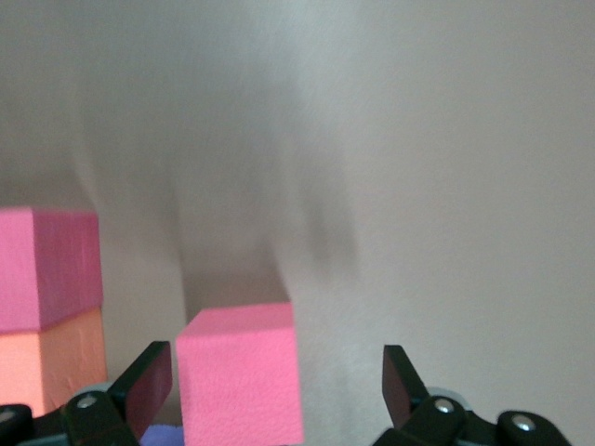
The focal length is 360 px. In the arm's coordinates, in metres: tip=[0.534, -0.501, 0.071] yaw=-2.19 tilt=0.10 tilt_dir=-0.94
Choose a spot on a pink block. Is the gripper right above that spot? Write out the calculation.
Pink block: at (236, 350)
Going straight down, the gripper lands at: (277, 363)
Gap right in the picture ≈ -0.018 m
Gap up in the picture ≈ 0.007 m
Picture right, in the arm's axes = (cos(yaw), sin(yaw)) = (cos(-2.19), sin(-2.19)) = (-0.580, -0.814)
Picture up, in the arm's axes = (-sin(yaw), cos(yaw)) = (0.814, -0.580)
Move = gap right × picture right + gap up × picture up = -0.018 × (-0.580, -0.814) + 0.007 × (0.814, -0.580) = (0.016, 0.011) m
Target = tip + move = (0.534, -0.501) + (0.016, 0.011) = (0.550, -0.490) m
Length of the move = √(0.016² + 0.011²) = 0.019 m
Lined up (within 0.02 m)? 0.019 < 0.02, so yes
